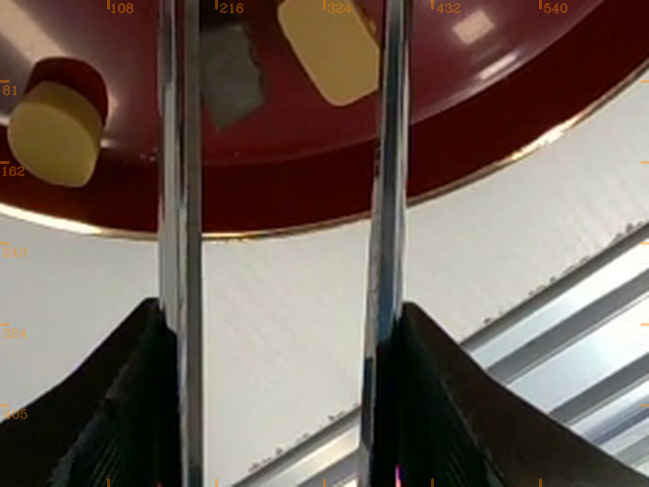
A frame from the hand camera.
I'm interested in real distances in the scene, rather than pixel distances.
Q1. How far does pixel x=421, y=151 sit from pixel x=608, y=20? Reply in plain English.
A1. The straight-line distance between pixel x=608, y=20 and pixel x=421, y=151 is 59 mm.

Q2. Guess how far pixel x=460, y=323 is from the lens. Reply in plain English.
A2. From where the picture was taken, pixel x=460, y=323 is about 306 mm away.

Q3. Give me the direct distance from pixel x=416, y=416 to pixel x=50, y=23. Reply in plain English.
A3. Going straight from pixel x=416, y=416 to pixel x=50, y=23 covers 177 mm.

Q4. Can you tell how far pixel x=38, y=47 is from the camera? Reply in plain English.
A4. In camera coordinates, pixel x=38, y=47 has a depth of 244 mm.

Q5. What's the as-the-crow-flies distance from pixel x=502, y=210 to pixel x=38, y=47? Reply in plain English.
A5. In the real scene, pixel x=502, y=210 and pixel x=38, y=47 are separated by 139 mm, point to point.

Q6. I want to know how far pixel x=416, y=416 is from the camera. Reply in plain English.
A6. Pixel x=416, y=416 lies at roughly 102 mm from the camera.

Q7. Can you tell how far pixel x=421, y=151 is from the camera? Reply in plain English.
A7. Seen from the camera, pixel x=421, y=151 lies at a depth of 259 mm.

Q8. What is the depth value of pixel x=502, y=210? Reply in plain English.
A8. From the lens, pixel x=502, y=210 is about 287 mm away.

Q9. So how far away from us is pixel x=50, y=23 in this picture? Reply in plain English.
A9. Looking through the camera, pixel x=50, y=23 is about 242 mm away.

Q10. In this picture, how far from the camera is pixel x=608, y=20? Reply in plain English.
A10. The distance from the camera to pixel x=608, y=20 is 250 mm.

